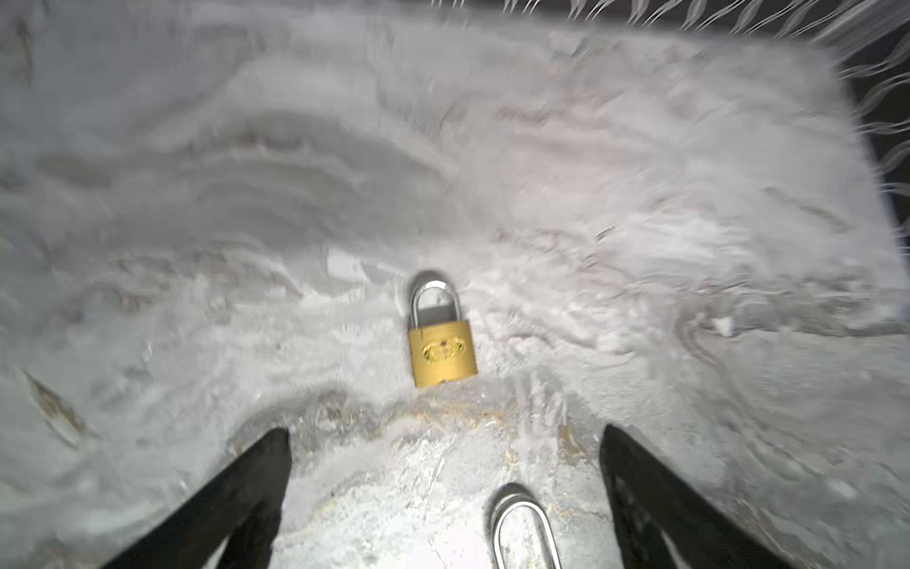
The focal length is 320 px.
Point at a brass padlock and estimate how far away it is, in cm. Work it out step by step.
Position in the image: (443, 360)
Edges: (409, 336), (469, 326)
Size in the image = √((469 − 409)² + (336 − 326)²) = 61 px
Real size ≈ 4.6 cm
Depth = focal length × real size ÷ size in the image = 320 × 4.6 ÷ 61 = 24.1 cm
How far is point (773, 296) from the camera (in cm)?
32.8
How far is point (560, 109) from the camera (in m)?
0.317
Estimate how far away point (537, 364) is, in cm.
26.4
